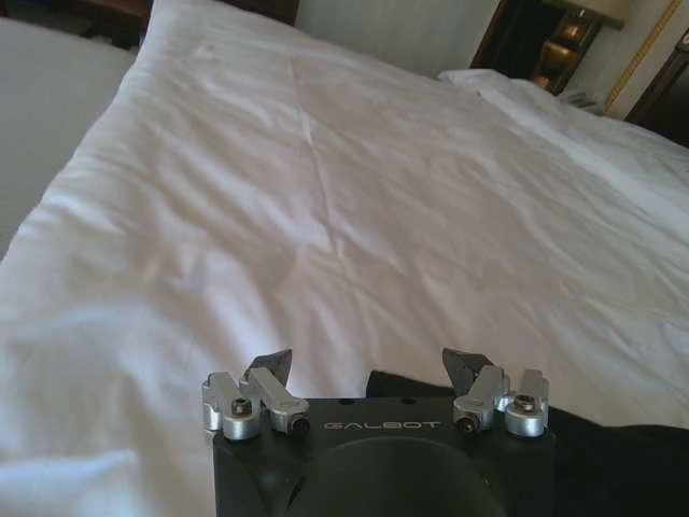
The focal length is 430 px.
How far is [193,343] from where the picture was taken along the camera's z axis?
313 millimetres

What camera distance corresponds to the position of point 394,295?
0.431m

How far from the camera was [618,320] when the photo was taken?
57.2 centimetres

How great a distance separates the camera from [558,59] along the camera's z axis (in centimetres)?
231.2

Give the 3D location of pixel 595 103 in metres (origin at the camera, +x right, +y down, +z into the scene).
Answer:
(1.266, -0.815, 2.143)

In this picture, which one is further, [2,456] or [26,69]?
[26,69]

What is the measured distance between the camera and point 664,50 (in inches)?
79.09

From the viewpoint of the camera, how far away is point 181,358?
30.1 cm

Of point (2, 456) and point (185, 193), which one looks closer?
point (2, 456)

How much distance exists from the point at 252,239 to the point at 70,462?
25.6 centimetres

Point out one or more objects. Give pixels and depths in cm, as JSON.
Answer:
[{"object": "shirt", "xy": [603, 453], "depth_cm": 33.4}]

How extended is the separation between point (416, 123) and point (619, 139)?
30.43 inches

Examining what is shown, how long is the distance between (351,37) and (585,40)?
166.2 cm

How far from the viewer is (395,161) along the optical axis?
742 mm

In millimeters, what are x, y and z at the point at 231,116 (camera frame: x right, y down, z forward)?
(-188, -241, 691)

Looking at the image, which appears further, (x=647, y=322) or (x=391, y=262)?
(x=647, y=322)

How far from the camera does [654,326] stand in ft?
1.909

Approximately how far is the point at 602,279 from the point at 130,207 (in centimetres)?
67.2
